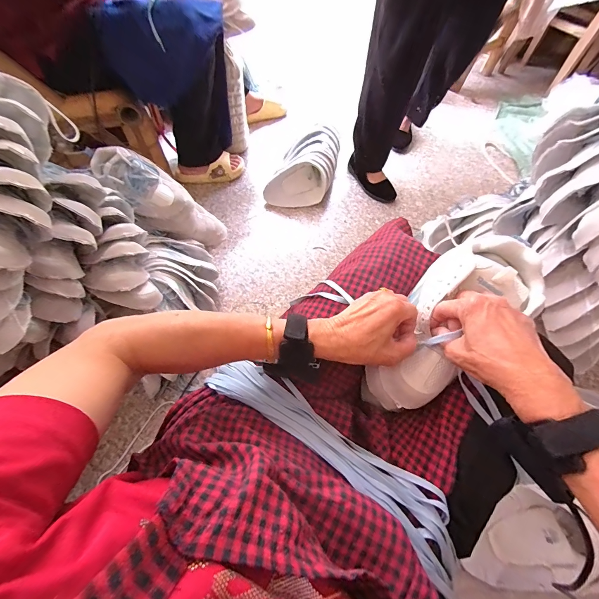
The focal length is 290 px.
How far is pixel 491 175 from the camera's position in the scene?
114.0 cm

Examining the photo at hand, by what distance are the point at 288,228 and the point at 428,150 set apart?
0.690m

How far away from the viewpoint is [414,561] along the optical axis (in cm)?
23.9

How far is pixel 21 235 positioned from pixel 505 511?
1.004 meters

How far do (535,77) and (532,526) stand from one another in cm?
199.0

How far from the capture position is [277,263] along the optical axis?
0.919m

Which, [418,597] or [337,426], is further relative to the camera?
[337,426]

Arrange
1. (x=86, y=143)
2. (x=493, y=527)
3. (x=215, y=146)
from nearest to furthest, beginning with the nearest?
1. (x=493, y=527)
2. (x=86, y=143)
3. (x=215, y=146)

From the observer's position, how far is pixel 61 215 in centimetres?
58.2

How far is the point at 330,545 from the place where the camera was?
0.779 feet

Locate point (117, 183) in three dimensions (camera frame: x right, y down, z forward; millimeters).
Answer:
(-467, -298, 744)

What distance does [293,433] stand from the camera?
32.7cm

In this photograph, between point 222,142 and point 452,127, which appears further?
point 452,127

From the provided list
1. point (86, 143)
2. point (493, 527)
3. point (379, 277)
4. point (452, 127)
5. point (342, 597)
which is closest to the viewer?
point (342, 597)

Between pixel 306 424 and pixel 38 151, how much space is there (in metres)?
0.596

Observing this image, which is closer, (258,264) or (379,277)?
(379,277)

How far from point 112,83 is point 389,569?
110.0cm

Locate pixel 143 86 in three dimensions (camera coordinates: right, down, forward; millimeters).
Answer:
(-428, -587, 795)

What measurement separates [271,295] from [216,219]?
32.4 cm

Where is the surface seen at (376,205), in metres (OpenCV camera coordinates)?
(0.278, -0.338, 1.039)

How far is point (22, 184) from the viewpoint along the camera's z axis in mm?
414

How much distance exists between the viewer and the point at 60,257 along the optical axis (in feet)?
1.844

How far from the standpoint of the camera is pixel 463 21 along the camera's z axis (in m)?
0.752
